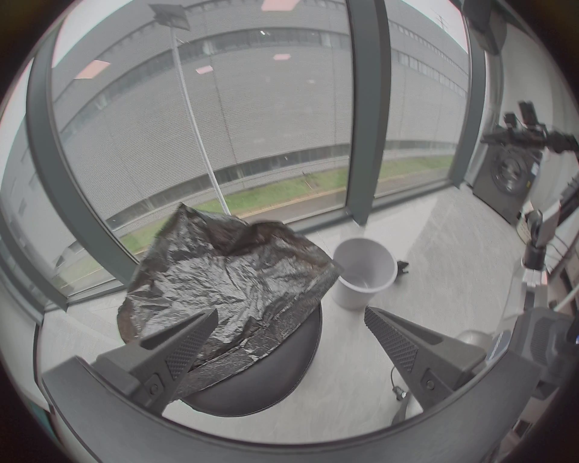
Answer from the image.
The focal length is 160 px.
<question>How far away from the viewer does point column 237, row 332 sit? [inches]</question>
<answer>6.7 in.</answer>
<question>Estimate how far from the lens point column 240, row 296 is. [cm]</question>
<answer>20.7 cm.</answer>
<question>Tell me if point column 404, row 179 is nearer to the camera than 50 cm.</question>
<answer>Nope.</answer>
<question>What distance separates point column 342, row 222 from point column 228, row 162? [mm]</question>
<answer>723 mm.</answer>
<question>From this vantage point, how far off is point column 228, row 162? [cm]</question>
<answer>61.6 cm.</answer>
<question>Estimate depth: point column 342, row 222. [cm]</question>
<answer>95.2 cm.</answer>
